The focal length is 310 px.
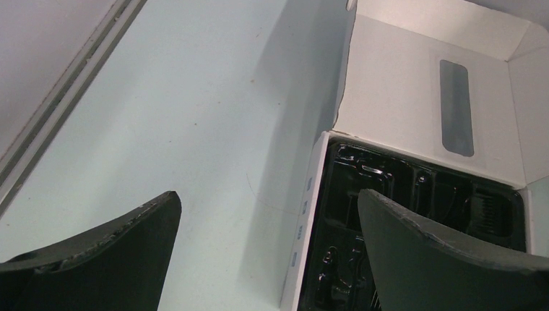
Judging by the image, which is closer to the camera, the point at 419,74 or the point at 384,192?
the point at 384,192

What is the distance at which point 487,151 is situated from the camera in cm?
39.6

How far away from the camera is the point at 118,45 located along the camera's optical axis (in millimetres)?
419

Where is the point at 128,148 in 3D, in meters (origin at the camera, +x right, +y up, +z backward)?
(-0.179, 0.008, -0.378)

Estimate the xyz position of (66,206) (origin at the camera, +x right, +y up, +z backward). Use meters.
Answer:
(-0.235, -0.058, -0.347)

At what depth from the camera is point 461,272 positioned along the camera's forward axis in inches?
2.74

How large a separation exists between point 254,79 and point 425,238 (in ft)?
1.241

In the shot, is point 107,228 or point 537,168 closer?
point 107,228

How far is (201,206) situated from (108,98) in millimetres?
183

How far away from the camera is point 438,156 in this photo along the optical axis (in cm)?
37.8

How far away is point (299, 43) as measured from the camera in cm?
46.6

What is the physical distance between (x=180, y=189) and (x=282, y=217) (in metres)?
0.129

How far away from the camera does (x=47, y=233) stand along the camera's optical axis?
335mm

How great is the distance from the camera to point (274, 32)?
0.465m

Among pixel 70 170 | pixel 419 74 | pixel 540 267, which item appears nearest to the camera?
pixel 540 267

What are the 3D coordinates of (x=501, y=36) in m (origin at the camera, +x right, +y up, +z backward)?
(0.333, 0.174, -0.457)

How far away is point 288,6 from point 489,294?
19.53 inches

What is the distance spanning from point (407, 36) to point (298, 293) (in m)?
0.380

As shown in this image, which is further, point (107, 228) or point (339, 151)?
point (339, 151)

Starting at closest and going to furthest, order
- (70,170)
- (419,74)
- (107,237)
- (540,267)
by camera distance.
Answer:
(540,267)
(107,237)
(70,170)
(419,74)

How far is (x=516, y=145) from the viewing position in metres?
0.406

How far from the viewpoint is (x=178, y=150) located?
1.274 feet

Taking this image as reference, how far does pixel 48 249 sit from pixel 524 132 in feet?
1.678
